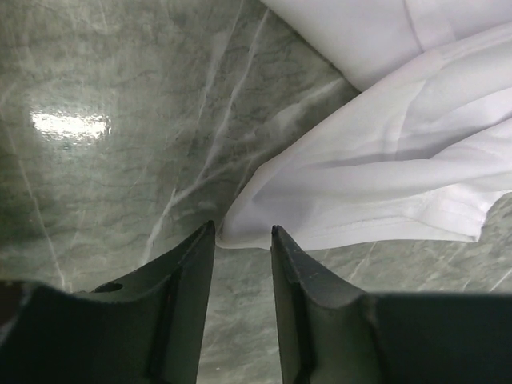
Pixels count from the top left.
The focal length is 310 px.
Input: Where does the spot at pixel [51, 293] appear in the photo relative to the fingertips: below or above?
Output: Below
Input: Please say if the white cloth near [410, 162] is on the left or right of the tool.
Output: Right
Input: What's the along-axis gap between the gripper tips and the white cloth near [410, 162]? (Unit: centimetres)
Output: 2.6 centimeters
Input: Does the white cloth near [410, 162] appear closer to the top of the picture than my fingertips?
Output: Yes
